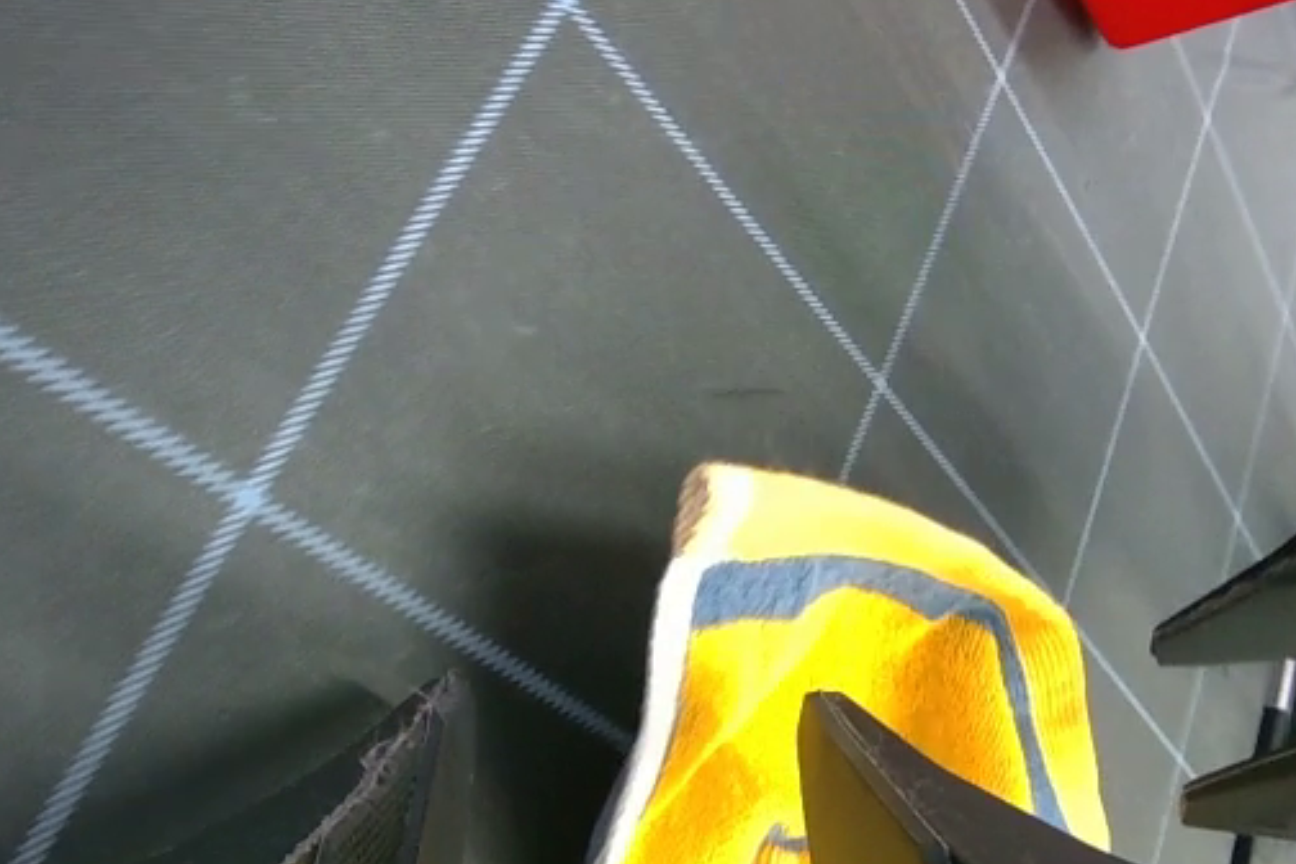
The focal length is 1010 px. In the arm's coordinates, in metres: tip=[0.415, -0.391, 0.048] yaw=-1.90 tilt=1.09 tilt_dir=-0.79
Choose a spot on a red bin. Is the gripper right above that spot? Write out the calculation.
Red bin: at (1137, 1)
Going straight down, the gripper lands at: (635, 707)
Error right in the picture ≈ 0.191 m
Error up in the picture ≈ 0.190 m
Picture right, in the arm's axes = (cos(yaw), sin(yaw)) = (cos(-1.90), sin(-1.90)) = (-0.323, -0.946)
Picture up, in the arm's axes = (-sin(yaw), cos(yaw)) = (0.946, -0.323)
Move = error right × picture right + error up × picture up = 0.191 × (-0.323, -0.946) + 0.190 × (0.946, -0.323) = (0.118, -0.242) m
New position = tip + move = (0.415, -0.391) + (0.118, -0.242) = (0.533, -0.633) m
Length of the move = √(0.118² + (-0.242)²) = 0.269 m
Lined up (within 0.02 m)? 0.269 ≥ 0.02, so no
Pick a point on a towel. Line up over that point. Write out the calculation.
Towel: at (801, 585)
Going straight down, the gripper lands at: (635, 707)
Error right in the picture ≈ 0.037 m
Error up in the picture ≈ 0.019 m
Picture right, in the arm's axes = (cos(yaw), sin(yaw)) = (cos(-1.90), sin(-1.90)) = (-0.323, -0.946)
Picture up, in the arm's axes = (-sin(yaw), cos(yaw)) = (0.946, -0.323)
Move = error right × picture right + error up × picture up = 0.037 × (-0.323, -0.946) + 0.019 × (0.946, -0.323) = (0.006, -0.041) m
New position = tip + move = (0.415, -0.391) + (0.006, -0.041) = (0.421, -0.432) m
Length of the move = √(0.006² + (-0.041)²) = 0.041 m
Already lined up (within 0.02 m)? 0.041 ≥ 0.02, so no
